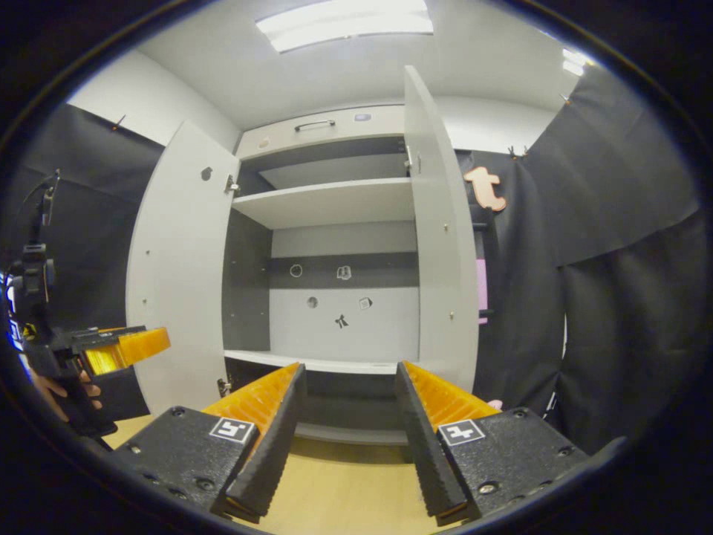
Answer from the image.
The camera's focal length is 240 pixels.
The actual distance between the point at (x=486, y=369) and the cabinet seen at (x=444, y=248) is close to 92 cm.
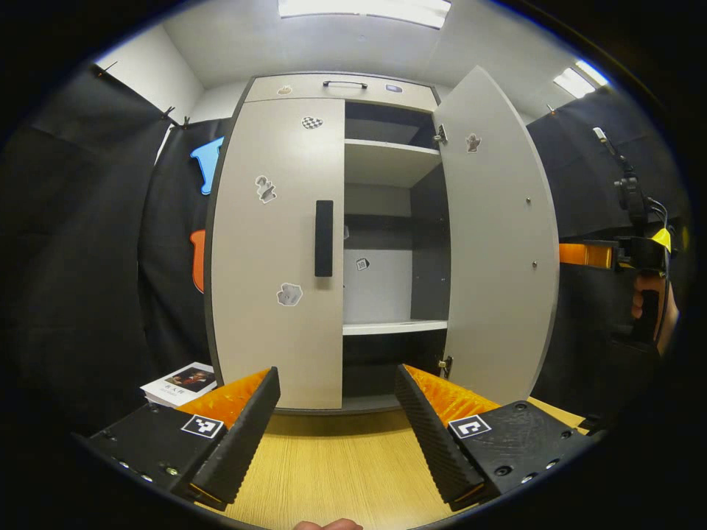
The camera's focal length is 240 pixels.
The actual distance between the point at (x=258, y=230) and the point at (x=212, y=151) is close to 75 cm.
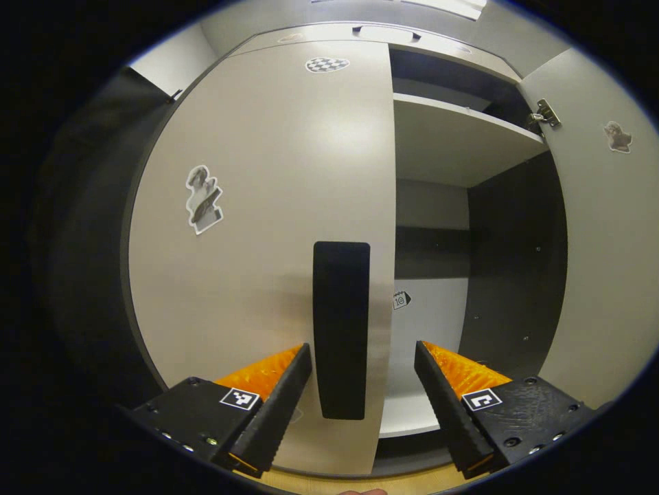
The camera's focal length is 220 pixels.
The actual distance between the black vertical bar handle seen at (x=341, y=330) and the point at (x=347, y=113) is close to 17 cm.
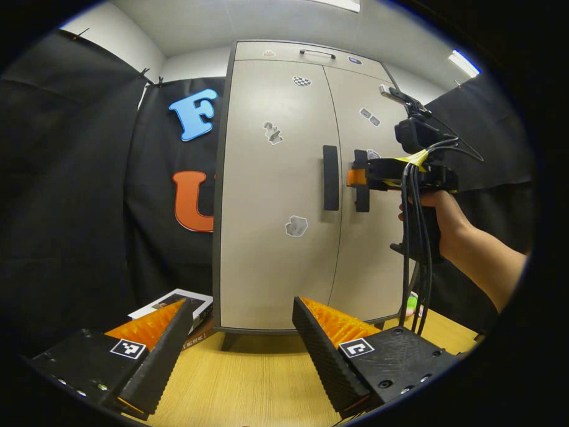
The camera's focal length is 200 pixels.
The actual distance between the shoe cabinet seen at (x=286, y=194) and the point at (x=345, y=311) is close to 34 cm.
